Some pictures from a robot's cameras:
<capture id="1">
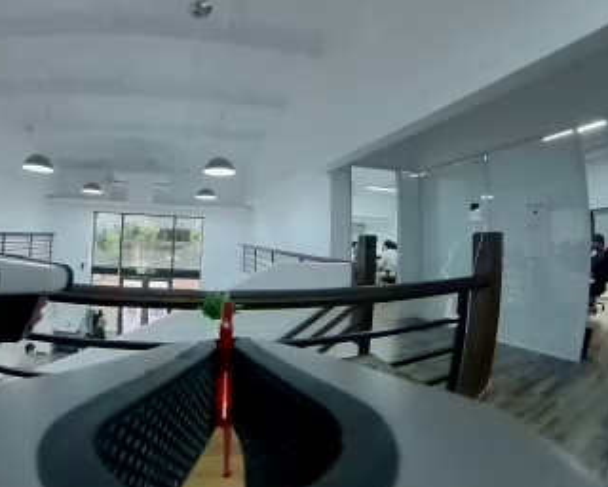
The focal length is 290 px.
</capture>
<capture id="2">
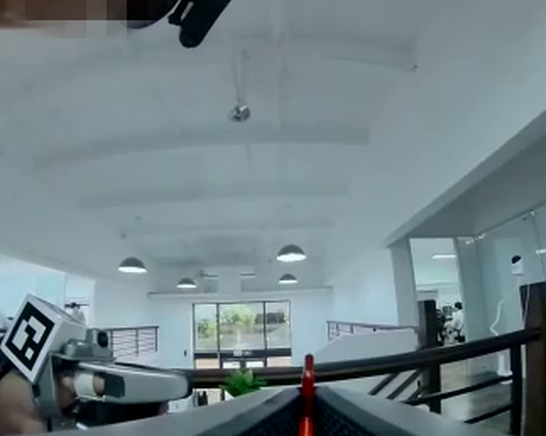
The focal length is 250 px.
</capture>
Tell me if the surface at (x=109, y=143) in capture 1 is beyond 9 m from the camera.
no
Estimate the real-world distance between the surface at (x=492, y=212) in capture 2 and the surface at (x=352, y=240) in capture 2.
It comes to 2.49 m.
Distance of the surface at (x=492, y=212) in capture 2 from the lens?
I'd estimate 3.01 m.
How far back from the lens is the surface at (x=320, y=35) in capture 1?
It's roughly 3.04 m from the lens.
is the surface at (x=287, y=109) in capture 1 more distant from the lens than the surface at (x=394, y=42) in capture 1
yes
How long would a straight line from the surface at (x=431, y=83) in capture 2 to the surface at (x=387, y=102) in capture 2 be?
approx 0.99 m
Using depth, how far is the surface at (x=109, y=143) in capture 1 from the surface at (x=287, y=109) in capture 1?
3.69 m
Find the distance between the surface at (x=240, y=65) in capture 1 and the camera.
Somewhere near 3.45 m.
